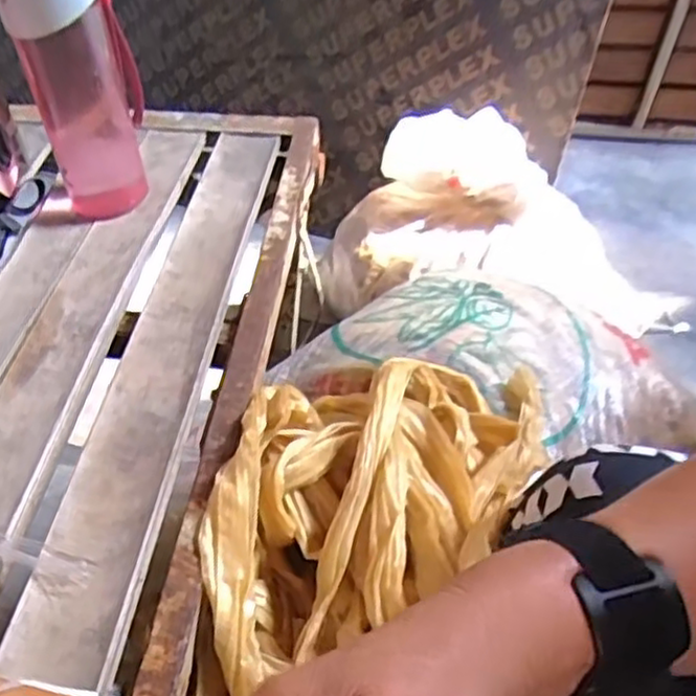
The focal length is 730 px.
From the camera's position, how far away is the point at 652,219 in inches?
61.27

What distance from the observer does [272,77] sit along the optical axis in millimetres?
1288

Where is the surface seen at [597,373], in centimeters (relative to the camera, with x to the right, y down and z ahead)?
(23.6, 3.0, 74.7)

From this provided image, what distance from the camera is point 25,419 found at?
0.441 m

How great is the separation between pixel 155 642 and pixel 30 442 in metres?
0.154

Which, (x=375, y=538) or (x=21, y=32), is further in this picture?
(x=21, y=32)

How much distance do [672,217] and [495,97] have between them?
52.1cm

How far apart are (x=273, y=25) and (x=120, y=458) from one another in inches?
40.05

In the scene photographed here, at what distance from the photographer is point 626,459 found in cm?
39.3

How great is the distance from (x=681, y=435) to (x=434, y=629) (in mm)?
646

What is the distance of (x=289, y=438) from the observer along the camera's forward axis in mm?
474

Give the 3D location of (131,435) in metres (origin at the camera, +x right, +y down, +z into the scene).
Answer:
(-0.137, 0.057, 0.442)

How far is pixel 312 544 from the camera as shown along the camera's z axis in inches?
17.63

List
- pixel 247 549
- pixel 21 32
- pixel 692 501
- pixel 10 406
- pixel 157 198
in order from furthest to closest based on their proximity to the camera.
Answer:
pixel 157 198, pixel 21 32, pixel 10 406, pixel 247 549, pixel 692 501

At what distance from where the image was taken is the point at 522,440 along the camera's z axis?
598 mm

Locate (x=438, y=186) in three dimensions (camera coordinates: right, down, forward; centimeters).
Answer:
(11.7, -21.8, 107.0)

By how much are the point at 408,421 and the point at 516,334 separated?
242mm

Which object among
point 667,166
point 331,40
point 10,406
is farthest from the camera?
point 667,166

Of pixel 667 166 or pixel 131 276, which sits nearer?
pixel 131 276

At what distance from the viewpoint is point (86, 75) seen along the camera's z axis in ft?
1.779

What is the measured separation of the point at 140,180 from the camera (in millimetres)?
631

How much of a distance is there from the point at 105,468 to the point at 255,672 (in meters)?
0.149
